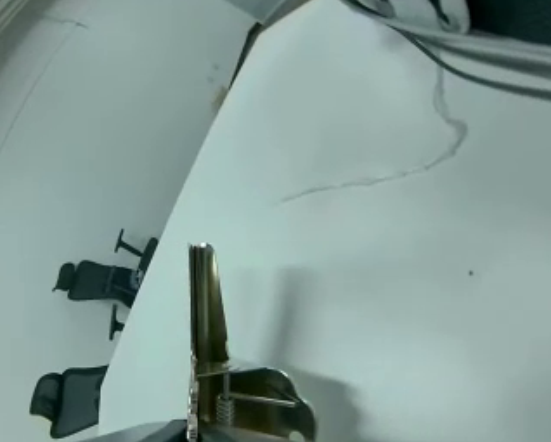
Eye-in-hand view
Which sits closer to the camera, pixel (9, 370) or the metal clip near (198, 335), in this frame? It's the metal clip near (198, 335).
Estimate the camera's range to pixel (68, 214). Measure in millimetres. Around 1928 millimetres.
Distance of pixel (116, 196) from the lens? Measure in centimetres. Approximately 225.7 centimetres.
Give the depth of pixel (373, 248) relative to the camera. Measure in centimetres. I'd estimate 14.6 centimetres.
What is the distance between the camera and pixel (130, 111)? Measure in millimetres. It's 2511 millimetres away.
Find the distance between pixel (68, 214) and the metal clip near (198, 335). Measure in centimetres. Roughly 256.7 centimetres in a straight line.
